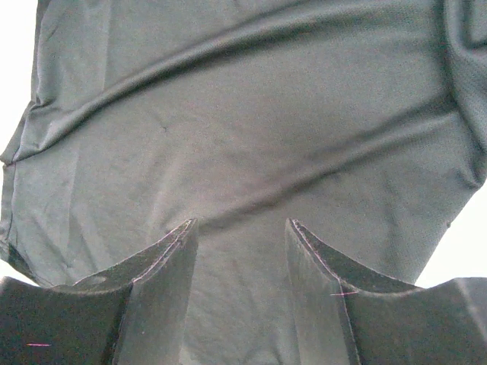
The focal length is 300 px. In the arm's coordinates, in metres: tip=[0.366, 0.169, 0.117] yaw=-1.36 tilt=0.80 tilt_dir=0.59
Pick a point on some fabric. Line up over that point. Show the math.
Fabric: at (240, 115)
Where the gripper would land: (285, 194)
Error right in the image: about -0.038 m
Error up in the image: about 0.062 m
Image right, in the arm's axes = (cos(yaw), sin(yaw)) = (cos(-1.36), sin(-1.36)) = (0.209, -0.978)
Image up, in the arm's axes = (-sin(yaw), cos(yaw)) = (0.978, 0.209)
Move = error right * image right + error up * image up = -0.038 * (0.209, -0.978) + 0.062 * (0.978, 0.209) = (0.053, 0.050) m
Target = tip + move = (0.366, 0.169) + (0.053, 0.050) = (0.419, 0.219) m
Length of the move = sqrt(0.053^2 + 0.050^2) = 0.073 m
Lined up already (within 0.02 m)? 0.073 >= 0.02, so no
